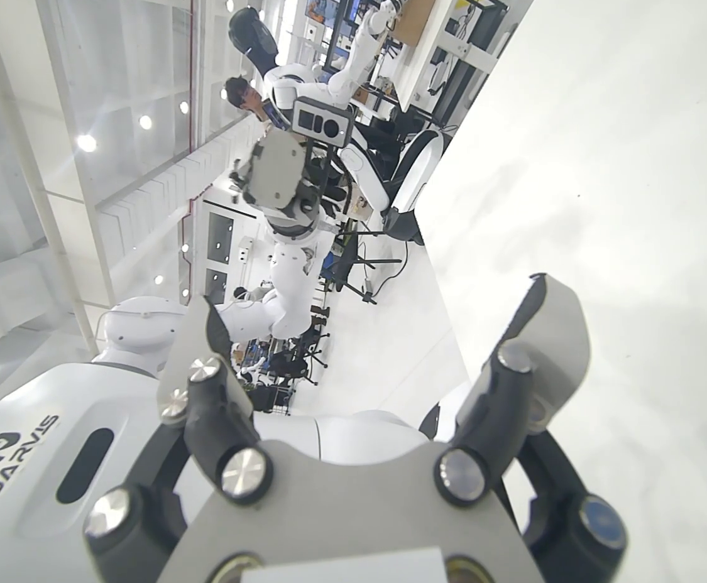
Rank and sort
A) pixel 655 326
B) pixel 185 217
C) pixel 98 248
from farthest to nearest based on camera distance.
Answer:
pixel 185 217
pixel 98 248
pixel 655 326

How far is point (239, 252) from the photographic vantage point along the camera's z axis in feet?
18.896

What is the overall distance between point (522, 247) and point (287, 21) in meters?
5.990

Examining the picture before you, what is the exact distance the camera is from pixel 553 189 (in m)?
0.270

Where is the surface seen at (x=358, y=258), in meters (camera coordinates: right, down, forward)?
(0.078, -0.331, 2.771)

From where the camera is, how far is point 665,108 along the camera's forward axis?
0.192 metres

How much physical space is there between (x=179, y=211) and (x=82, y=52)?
7.852 feet

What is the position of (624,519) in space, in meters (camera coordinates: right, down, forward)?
(0.157, 0.131, 0.160)

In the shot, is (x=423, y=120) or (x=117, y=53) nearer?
(x=423, y=120)

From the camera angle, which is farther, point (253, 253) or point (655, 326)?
point (253, 253)

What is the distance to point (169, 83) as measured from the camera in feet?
13.736

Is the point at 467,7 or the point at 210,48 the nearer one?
the point at 467,7

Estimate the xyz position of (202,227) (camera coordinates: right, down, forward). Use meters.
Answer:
(-2.946, -1.275, 5.594)

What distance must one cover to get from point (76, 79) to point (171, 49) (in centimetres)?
150.2

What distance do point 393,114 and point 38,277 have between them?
4.966 meters

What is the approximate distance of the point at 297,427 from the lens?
1.481 ft

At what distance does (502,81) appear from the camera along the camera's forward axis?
1.338 ft

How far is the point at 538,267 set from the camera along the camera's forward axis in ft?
0.860

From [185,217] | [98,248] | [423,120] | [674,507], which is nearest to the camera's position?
[674,507]

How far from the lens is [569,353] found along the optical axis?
72 millimetres

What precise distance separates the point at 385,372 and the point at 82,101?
14.923 ft

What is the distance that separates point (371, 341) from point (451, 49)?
218.7cm

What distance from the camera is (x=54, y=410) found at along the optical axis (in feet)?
1.086
